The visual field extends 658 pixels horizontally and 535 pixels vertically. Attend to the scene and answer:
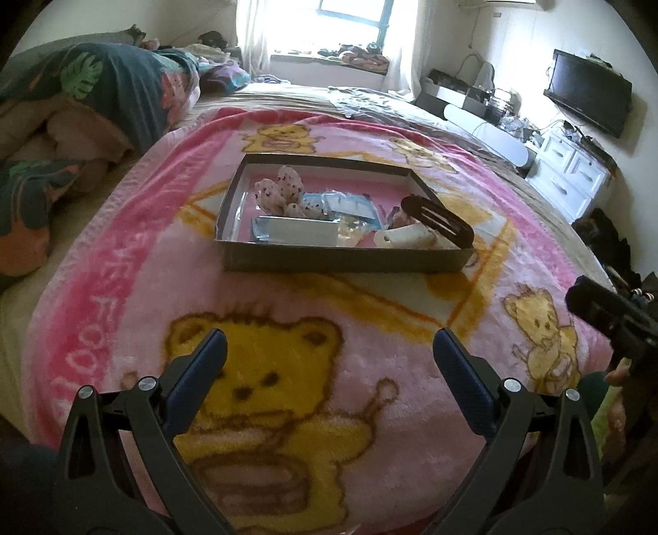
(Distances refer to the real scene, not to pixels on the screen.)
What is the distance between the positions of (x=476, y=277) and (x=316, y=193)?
0.873 feet

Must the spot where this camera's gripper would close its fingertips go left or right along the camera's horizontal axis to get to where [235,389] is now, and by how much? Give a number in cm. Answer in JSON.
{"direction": "left", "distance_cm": 6.9}

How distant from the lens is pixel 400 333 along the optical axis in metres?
0.223

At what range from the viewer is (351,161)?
0.416m

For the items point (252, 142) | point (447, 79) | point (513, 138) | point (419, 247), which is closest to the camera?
point (419, 247)

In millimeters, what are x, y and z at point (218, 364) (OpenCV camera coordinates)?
(-48, 44, 97)

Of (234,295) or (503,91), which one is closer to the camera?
(234,295)

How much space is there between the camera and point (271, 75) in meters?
2.026

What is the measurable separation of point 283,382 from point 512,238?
49.1 cm

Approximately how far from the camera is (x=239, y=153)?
46.2 cm

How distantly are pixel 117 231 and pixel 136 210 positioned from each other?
0.052 metres

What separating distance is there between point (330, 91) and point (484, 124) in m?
1.306

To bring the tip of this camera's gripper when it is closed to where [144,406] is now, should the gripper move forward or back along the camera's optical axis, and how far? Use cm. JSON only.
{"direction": "back", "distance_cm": 7.9}

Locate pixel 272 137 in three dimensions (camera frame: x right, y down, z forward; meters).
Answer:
(-0.135, -0.299, 0.546)

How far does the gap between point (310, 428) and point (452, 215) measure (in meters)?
0.280

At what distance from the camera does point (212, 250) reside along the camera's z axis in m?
0.266

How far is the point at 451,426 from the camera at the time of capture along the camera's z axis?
16.5 cm

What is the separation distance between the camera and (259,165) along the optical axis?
391 millimetres

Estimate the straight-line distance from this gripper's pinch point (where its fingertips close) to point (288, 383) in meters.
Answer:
0.079

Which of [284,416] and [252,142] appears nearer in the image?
[284,416]

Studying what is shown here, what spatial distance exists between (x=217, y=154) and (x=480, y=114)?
246.1 cm

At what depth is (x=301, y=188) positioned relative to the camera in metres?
0.323

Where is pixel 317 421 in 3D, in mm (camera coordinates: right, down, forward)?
(-8, 115, 158)

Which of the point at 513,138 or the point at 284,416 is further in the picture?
the point at 513,138

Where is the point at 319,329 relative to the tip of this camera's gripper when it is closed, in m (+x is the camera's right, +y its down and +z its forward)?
(-0.007, 0.023, 0.085)

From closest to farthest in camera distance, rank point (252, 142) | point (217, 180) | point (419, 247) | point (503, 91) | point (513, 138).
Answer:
point (419, 247) < point (217, 180) < point (252, 142) < point (513, 138) < point (503, 91)

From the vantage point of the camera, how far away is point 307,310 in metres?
0.228
